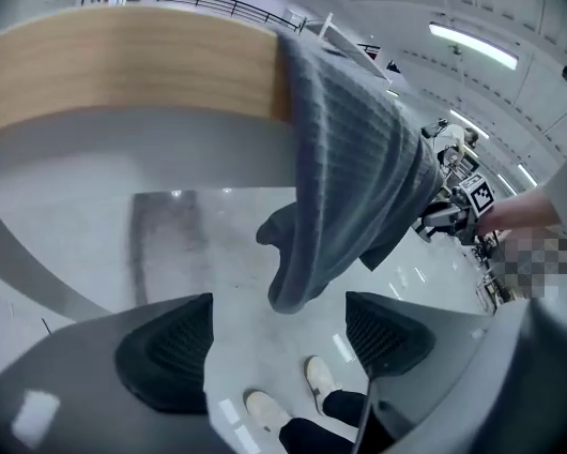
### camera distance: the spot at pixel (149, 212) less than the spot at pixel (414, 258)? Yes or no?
Yes

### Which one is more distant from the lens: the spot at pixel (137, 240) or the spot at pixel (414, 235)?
spot at pixel (414, 235)

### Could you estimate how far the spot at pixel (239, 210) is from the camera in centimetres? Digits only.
106

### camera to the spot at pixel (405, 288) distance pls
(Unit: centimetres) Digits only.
120

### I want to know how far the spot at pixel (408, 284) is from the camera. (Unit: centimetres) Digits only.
125

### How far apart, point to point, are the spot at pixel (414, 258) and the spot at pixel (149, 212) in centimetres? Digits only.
246

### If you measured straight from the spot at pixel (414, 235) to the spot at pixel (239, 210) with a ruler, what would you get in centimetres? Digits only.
232

